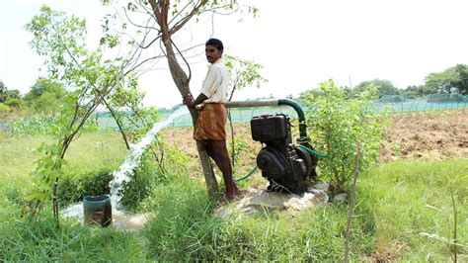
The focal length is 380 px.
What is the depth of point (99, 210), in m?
3.582
